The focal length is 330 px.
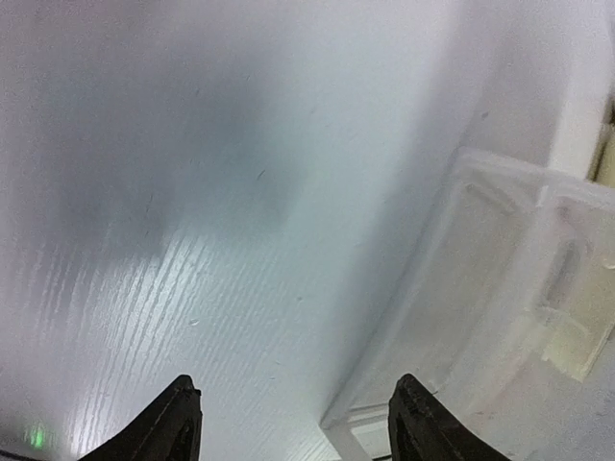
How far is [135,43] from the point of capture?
0.096 meters

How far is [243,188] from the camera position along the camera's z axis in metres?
0.134

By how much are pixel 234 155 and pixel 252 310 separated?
7.6 cm

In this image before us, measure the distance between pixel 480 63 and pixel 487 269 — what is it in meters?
0.169

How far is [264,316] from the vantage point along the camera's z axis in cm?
16.1

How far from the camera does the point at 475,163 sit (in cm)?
18.3

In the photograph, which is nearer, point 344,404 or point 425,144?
point 425,144

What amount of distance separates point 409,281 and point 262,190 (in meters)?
0.120

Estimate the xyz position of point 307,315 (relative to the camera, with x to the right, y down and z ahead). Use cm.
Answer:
(0.4, 4.9, 17.3)

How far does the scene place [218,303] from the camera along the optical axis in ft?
0.482

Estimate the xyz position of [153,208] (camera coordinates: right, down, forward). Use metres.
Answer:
(-0.057, -0.006, 0.120)

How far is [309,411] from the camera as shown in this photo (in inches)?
8.24

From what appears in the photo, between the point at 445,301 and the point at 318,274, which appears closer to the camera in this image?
the point at 318,274

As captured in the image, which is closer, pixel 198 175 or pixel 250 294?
pixel 198 175

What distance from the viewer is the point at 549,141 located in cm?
24.2

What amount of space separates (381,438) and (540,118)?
1.111 feet

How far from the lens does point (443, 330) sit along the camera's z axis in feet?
0.820

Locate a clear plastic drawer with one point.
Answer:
(500,318)
